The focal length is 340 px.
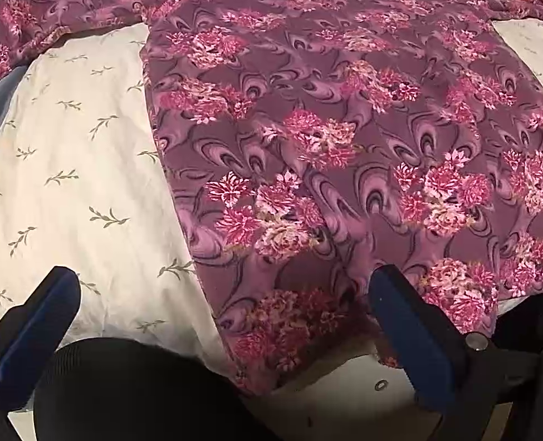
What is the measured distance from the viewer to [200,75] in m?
0.250

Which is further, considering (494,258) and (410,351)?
(494,258)

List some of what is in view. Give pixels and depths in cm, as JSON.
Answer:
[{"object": "sheet", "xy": [86, 150], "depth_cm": 21.6}, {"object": "spread shirt", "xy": [353, 117], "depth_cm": 23.7}]

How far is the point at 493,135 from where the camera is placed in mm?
242

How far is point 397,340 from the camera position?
9.4cm

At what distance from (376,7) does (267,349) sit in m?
0.376

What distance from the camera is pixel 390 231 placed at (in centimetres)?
20.4

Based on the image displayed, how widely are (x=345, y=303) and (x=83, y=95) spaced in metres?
0.255

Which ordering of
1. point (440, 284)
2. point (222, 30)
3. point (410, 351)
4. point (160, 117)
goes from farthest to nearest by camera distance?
1. point (222, 30)
2. point (160, 117)
3. point (440, 284)
4. point (410, 351)

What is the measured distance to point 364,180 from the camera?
0.215 meters

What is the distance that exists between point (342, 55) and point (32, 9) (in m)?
0.385

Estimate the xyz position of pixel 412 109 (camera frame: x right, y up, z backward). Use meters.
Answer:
(0.113, 0.082, -0.242)

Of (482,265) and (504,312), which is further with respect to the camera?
(504,312)

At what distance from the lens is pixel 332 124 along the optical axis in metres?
0.233

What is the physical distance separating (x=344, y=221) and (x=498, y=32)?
0.390 metres

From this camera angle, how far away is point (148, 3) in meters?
0.319

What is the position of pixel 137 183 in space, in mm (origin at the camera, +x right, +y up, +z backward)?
(-86, 23, -208)

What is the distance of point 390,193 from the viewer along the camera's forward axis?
0.699 feet
